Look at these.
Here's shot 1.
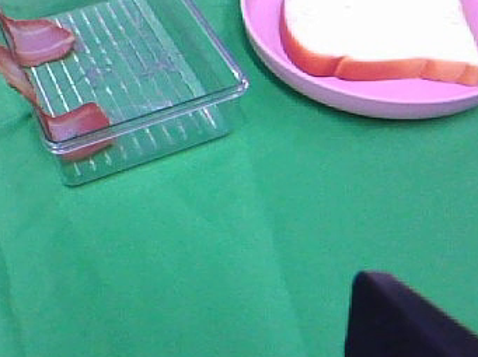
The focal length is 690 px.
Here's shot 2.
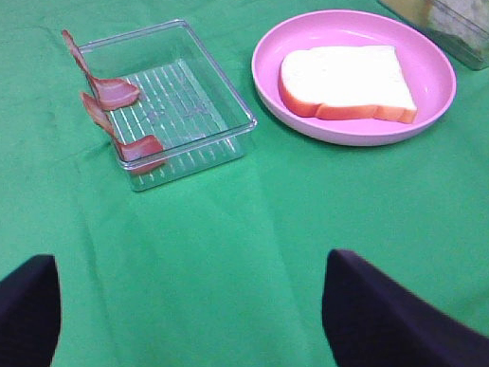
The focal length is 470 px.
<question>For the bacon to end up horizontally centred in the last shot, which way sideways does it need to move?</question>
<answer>right</answer>
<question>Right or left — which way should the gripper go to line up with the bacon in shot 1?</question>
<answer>left</answer>
